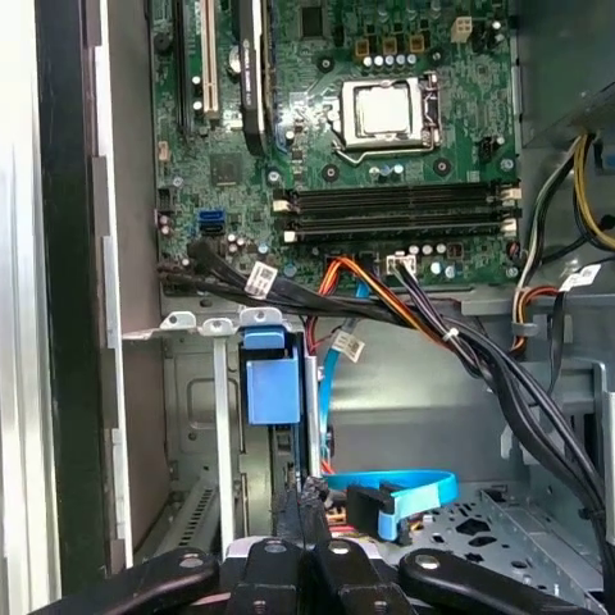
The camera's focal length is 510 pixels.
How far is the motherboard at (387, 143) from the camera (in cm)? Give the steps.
True span ≈ 24.4 cm
Opposite edges: (156, 143), (515, 143)
Apparent span = 515 − 156 = 359 px
Distance = focal length × true span / apparent span = 510 × 24.4 / 359 = 34.7 cm
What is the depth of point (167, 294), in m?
0.351
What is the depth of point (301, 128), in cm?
34.6
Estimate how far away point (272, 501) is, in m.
0.214
